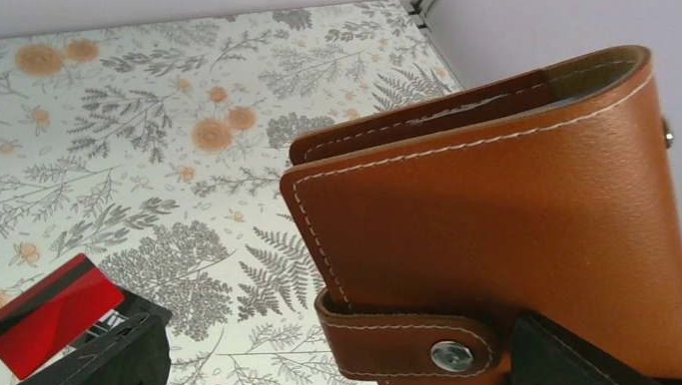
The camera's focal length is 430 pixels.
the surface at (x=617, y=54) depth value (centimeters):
7.5
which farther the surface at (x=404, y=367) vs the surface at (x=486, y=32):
surface at (x=486, y=32)
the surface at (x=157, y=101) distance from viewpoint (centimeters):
44.4
